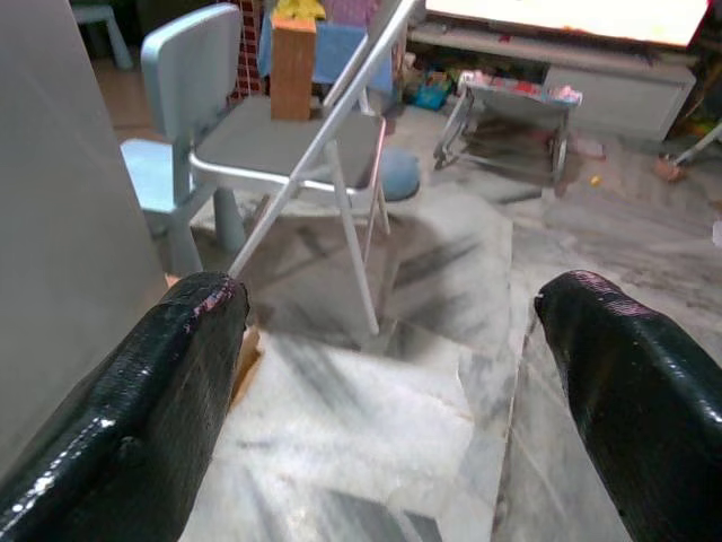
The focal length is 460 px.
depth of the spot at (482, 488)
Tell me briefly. Looking through the camera, the spot at (482, 488) is about 877 mm away.
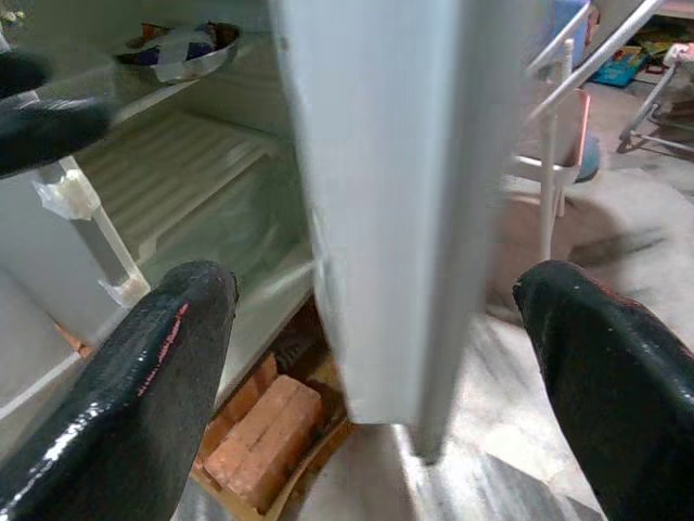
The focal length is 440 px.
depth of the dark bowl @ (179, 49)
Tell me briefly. Looking through the camera, the dark bowl @ (179, 49) is about 568 mm away.
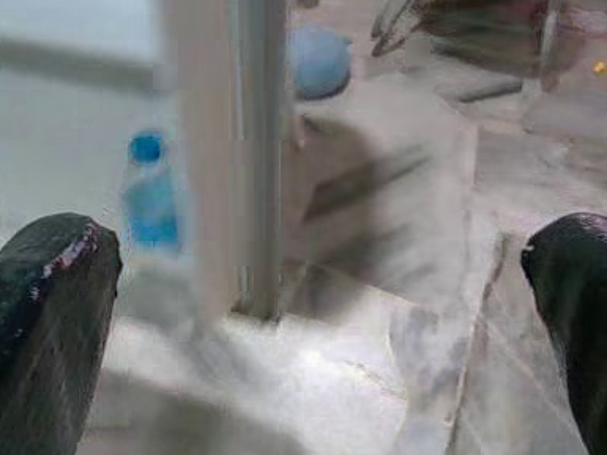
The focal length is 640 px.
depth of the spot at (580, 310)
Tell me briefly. Looking through the camera, the spot at (580, 310) is about 89 mm away.
